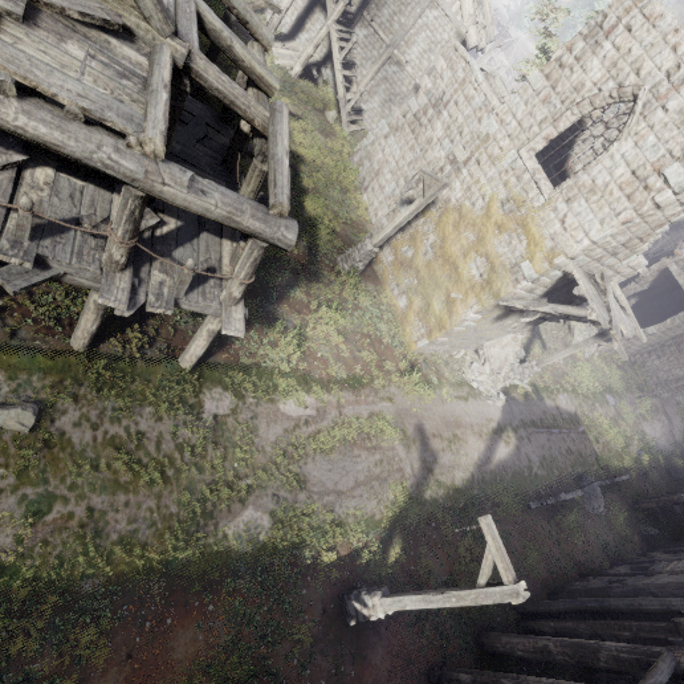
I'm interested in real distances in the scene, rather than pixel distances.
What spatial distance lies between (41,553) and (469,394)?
15792 millimetres

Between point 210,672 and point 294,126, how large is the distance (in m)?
22.2

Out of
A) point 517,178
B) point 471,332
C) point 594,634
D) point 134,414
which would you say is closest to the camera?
point 134,414

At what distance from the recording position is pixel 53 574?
704 centimetres

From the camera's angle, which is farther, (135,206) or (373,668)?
(373,668)

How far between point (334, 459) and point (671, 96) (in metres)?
13.4

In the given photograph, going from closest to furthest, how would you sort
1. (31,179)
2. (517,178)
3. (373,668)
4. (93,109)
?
1. (93,109)
2. (31,179)
3. (373,668)
4. (517,178)

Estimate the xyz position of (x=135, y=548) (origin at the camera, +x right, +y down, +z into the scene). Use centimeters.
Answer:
(-417, 418, 813)

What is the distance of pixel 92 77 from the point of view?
6272 mm

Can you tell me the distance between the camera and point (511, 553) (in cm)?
1536

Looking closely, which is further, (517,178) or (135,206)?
(517,178)

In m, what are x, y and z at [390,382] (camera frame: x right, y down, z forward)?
(1.77, 1.57, 15.89)

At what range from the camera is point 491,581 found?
43.8 ft

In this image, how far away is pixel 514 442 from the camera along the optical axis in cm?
1878

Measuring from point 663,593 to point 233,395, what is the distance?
14.5 metres

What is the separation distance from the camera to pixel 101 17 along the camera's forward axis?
6.47 m

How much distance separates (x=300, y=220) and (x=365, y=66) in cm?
1277

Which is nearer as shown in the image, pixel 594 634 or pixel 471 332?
pixel 594 634

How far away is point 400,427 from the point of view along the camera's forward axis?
14901mm

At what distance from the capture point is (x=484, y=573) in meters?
8.11

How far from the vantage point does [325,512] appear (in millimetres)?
11327

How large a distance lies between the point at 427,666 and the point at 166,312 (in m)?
11.3

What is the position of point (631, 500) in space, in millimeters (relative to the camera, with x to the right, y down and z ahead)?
(15228, 8452, 22680)
